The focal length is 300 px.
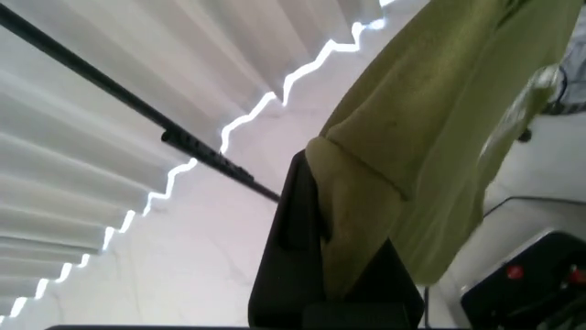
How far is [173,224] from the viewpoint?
1.48 meters

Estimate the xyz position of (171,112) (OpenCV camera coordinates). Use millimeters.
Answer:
(-515, -237, 1278)

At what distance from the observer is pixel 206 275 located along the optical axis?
128.0cm

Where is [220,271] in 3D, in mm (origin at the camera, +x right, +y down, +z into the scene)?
(-300, 443, 1256)

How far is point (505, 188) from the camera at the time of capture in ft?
3.03

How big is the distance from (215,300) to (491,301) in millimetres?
969

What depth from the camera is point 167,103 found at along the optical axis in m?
1.25

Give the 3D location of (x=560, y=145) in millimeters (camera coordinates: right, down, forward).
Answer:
(826, -68, 901)

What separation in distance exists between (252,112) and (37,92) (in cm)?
84.7

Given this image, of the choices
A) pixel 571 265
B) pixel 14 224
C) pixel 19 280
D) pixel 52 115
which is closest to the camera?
pixel 571 265

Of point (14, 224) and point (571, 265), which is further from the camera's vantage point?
point (14, 224)

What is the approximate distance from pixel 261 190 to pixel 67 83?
82.6cm

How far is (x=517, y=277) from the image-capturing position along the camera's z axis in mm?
636

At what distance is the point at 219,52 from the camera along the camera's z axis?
1.23 m

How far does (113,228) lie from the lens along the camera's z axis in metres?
1.60

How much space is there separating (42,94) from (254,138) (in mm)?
823

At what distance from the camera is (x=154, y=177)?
4.980 feet

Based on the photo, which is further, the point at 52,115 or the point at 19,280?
the point at 19,280

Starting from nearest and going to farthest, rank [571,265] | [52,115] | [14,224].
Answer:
[571,265] → [52,115] → [14,224]

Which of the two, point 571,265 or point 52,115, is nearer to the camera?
point 571,265

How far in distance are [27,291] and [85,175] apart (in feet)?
3.03

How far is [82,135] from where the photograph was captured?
120.6 centimetres

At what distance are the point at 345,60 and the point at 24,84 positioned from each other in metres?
1.24
